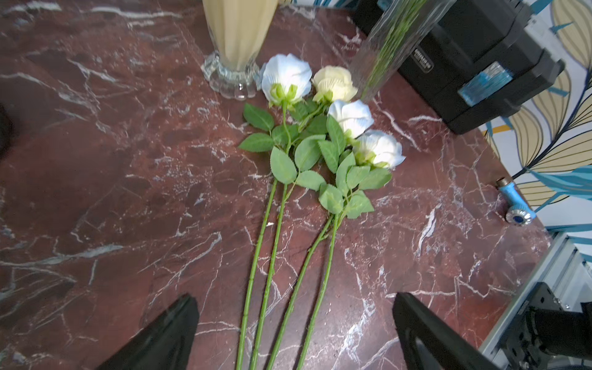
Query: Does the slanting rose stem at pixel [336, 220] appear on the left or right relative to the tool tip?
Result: Right
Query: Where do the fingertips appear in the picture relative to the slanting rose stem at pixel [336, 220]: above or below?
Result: Below
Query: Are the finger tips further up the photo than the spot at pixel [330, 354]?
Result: Yes
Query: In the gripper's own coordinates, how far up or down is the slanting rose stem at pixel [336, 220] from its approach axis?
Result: Down by 9.5 centimeters
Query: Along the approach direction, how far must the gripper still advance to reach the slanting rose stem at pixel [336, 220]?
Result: 18.9 centimeters
